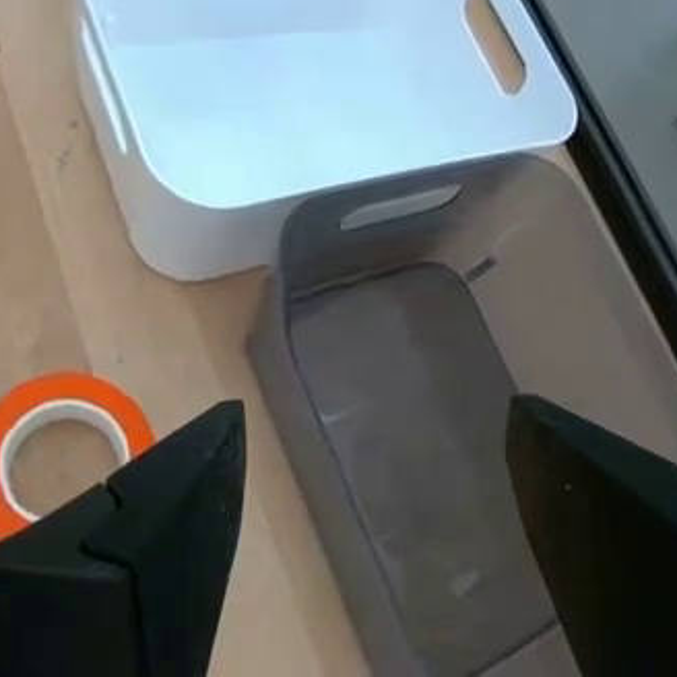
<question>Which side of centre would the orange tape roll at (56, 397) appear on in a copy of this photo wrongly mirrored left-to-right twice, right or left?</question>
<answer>left</answer>
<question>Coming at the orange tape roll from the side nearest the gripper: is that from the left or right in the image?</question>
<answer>right</answer>
